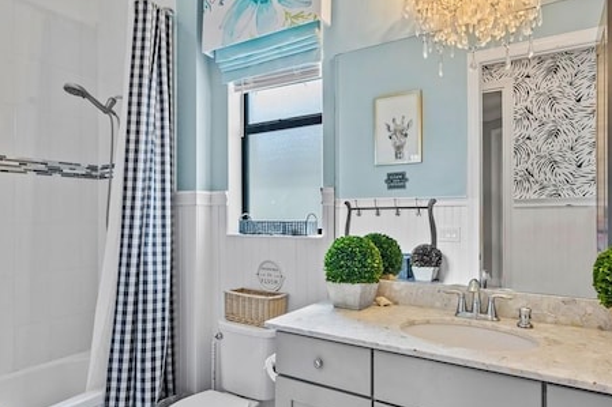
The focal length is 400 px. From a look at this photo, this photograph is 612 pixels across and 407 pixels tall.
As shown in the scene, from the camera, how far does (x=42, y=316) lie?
2364 millimetres

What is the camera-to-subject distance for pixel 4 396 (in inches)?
83.4

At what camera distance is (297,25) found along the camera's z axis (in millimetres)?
1905

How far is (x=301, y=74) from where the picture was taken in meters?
2.02

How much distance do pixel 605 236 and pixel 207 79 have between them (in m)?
1.98

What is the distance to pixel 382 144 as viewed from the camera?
1.78 m

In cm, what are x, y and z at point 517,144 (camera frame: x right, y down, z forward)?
(76, -21, 150)

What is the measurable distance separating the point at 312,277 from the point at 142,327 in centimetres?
91

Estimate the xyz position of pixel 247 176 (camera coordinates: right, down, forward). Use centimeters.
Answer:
(-34, -15, 230)

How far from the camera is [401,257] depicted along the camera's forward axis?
1719mm

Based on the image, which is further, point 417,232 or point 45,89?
point 45,89

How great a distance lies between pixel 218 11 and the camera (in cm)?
216

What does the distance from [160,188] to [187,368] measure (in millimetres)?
998

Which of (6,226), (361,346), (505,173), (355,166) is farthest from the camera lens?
(6,226)

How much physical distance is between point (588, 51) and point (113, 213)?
6.96 ft

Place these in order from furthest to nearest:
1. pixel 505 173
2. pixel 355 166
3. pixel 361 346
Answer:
pixel 355 166 → pixel 505 173 → pixel 361 346

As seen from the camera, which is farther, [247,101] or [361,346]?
[247,101]

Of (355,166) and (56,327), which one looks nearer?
(355,166)

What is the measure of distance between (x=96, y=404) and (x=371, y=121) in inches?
73.6

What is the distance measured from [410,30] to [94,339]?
2.09 m

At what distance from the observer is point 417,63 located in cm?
171

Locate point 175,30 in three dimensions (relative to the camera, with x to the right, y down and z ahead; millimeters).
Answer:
(-753, -989, 2315)

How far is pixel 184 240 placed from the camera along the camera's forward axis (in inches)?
87.9
